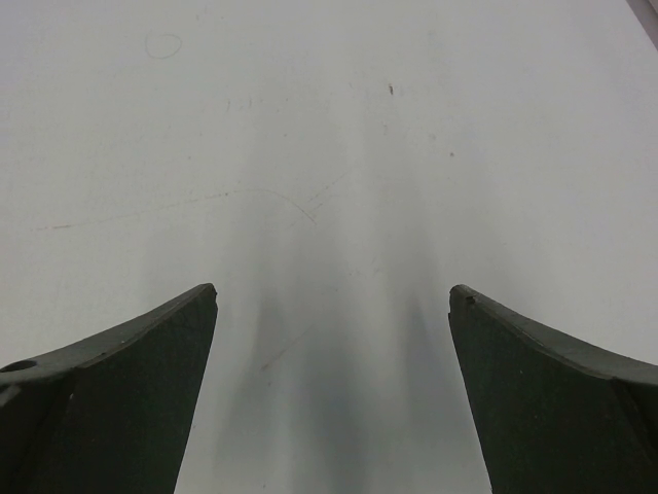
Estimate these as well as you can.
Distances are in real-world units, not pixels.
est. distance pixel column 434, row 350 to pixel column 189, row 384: 11 cm
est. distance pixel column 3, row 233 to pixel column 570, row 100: 35 cm
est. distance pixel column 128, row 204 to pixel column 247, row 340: 11 cm
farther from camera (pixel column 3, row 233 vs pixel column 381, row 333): pixel column 3, row 233
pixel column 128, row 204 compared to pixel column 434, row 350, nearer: pixel column 434, row 350
